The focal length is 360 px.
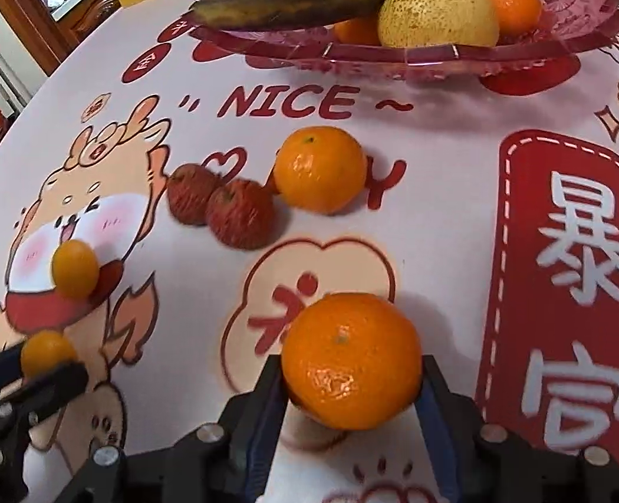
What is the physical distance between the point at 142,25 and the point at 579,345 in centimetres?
55.8

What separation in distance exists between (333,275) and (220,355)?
0.199 ft

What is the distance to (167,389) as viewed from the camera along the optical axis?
149 millimetres

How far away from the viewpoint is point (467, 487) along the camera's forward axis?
5.7 cm

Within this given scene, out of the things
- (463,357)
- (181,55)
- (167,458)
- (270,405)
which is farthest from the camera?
(181,55)

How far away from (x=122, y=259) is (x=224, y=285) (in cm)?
7.5

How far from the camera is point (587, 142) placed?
0.499 feet

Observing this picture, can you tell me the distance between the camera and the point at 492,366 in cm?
12.0

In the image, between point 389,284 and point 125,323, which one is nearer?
point 389,284

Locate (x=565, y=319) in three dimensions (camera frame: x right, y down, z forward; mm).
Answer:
(104, 27, 119)

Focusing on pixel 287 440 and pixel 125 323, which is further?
pixel 125 323

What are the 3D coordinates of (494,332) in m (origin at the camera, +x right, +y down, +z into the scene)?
(0.072, 0.031, 0.126)

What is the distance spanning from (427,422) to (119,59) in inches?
17.89

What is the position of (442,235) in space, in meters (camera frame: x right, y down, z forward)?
(0.058, -0.007, 0.149)

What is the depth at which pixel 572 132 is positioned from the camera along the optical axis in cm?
15.7

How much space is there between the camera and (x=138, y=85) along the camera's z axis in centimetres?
28.5

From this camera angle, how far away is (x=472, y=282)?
13.7 cm

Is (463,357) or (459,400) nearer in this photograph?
(459,400)

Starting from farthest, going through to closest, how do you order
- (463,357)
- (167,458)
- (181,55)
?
(181,55) > (463,357) > (167,458)

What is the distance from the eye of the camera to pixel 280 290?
15.6cm

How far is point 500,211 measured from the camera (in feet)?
0.484

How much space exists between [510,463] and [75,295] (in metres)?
0.208

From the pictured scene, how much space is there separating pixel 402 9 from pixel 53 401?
0.243m
